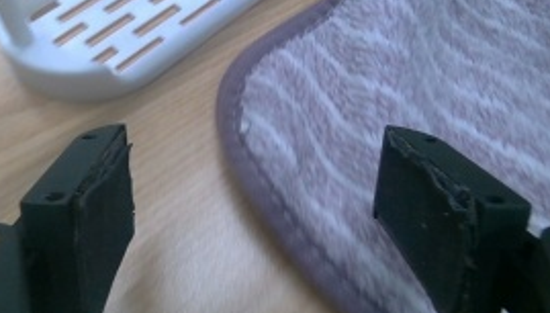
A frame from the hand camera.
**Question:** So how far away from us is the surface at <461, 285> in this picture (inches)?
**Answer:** About 3.1 inches.

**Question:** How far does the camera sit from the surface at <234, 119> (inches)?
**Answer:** Depth: 5.4 inches.

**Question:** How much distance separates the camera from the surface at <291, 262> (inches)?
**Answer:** That's 5.0 inches.

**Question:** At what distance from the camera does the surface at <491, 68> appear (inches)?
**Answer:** 6.5 inches or so.

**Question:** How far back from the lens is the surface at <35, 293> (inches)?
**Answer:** Its depth is about 2.8 inches.

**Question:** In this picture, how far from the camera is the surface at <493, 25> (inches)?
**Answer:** Close to 6.8 inches.

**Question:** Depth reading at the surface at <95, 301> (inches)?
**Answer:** Around 3.1 inches.

